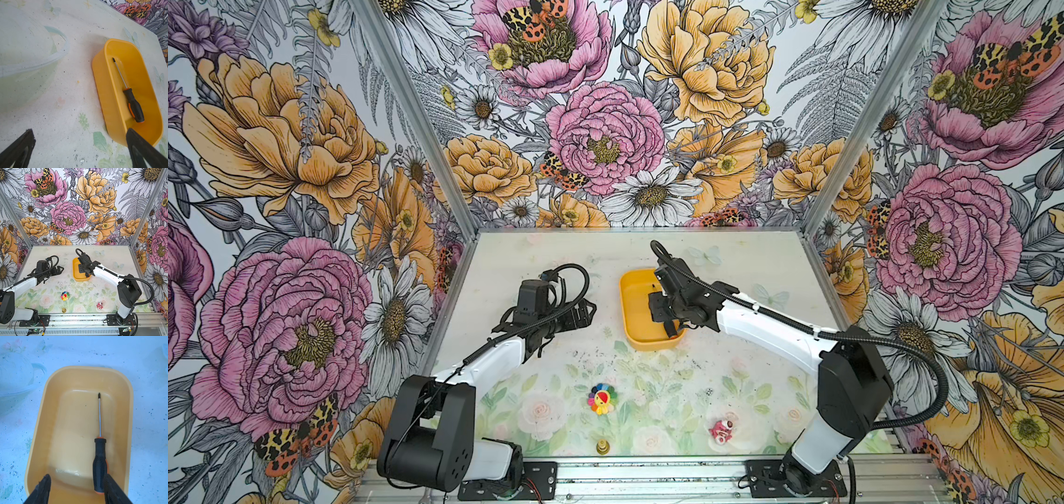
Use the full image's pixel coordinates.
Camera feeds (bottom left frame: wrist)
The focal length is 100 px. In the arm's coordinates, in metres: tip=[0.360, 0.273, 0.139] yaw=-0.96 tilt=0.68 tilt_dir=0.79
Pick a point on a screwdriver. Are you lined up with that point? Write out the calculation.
Screwdriver: at (99, 462)
Where the gripper would land, going straight down: (84, 457)
Error right in the picture: about 0.031 m
Error up in the picture: about -0.006 m
Picture right, in the arm's axes = (cos(yaw), sin(yaw)) = (cos(-0.96), sin(-0.96)) = (0.574, -0.819)
Picture up, in the arm's axes = (-sin(yaw), cos(yaw)) = (0.819, 0.574)
Move = error right * picture right + error up * picture up = 0.031 * (0.574, -0.819) + (-0.006) * (0.819, 0.574) = (0.013, -0.029) m
Target = tip + move = (0.360, 0.273) + (0.013, -0.029) = (0.373, 0.244) m
Length of the move = sqrt(0.013^2 + (-0.029)^2) = 0.032 m
Lined up (within 0.02 m)? 0.032 >= 0.02, so no
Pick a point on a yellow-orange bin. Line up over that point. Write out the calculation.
Yellow-orange bin: at (37, 428)
Where the gripper would land, going straight down: (84, 457)
Error right in the picture: about -0.084 m
Error up in the picture: about 0.055 m
Picture right, in the arm's axes = (cos(yaw), sin(yaw)) = (cos(-0.96), sin(-0.96)) = (0.574, -0.819)
Picture up, in the arm's axes = (-sin(yaw), cos(yaw)) = (0.819, 0.574)
Move = error right * picture right + error up * picture up = -0.084 * (0.574, -0.819) + 0.055 * (0.819, 0.574) = (-0.003, 0.100) m
Target = tip + move = (0.360, 0.273) + (-0.003, 0.100) = (0.357, 0.373) m
Length of the move = sqrt((-0.003)^2 + 0.100^2) = 0.100 m
Lined up to begin with (within 0.02 m)? 0.100 >= 0.02, so no
